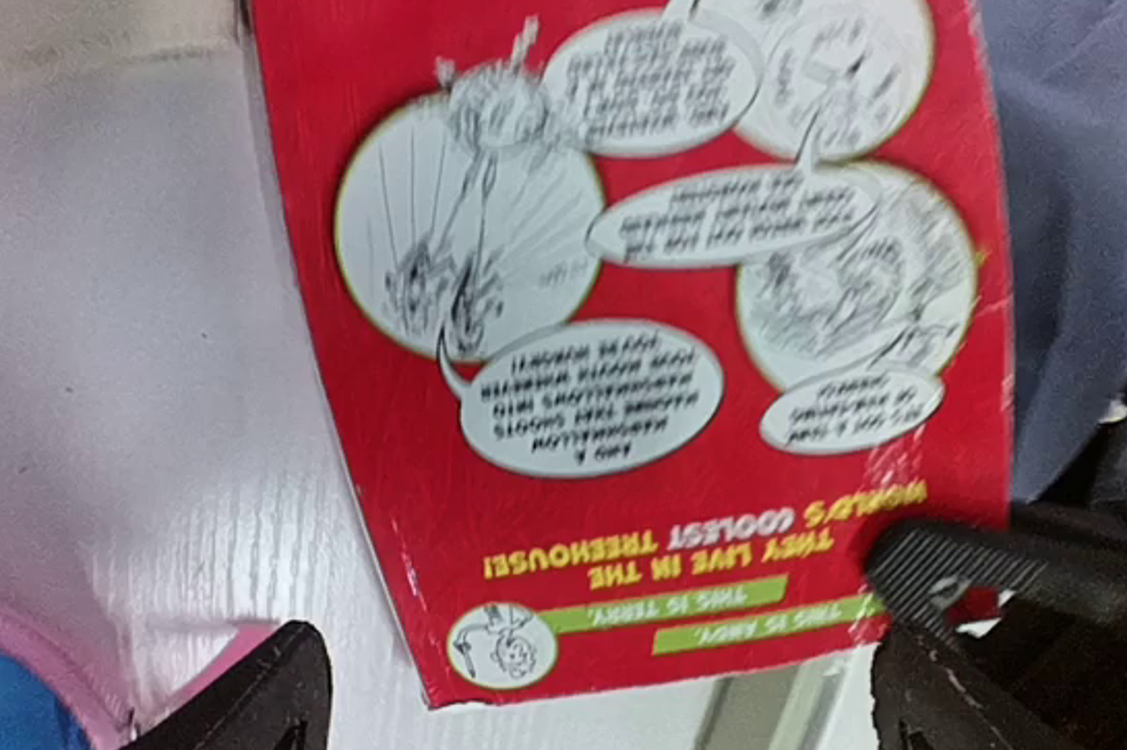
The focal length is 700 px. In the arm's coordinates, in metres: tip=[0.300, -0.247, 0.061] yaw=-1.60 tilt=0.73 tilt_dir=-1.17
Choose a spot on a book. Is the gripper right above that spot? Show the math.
Book: pixel (640, 158)
Where the gripper would land: (481, 557)
Gap right in the picture ~ 0.020 m
Gap up in the picture ~ 0.072 m
Picture right, in the arm's axes = (cos(yaw), sin(yaw)) = (cos(-1.60), sin(-1.60)) = (-0.029, -1.000)
Picture up, in the arm's axes = (-sin(yaw), cos(yaw)) = (1.000, -0.029)
Move = gap right * picture right + gap up * picture up = 0.020 * (-0.029, -1.000) + 0.072 * (1.000, -0.029) = (0.071, -0.022) m
New position = tip + move = (0.300, -0.247) + (0.071, -0.022) = (0.371, -0.269) m
Distance to move = sqrt(0.071**2 + (-0.022)**2) = 0.074 m
Lined up (within 0.02 m)? 0.074 >= 0.02, so no
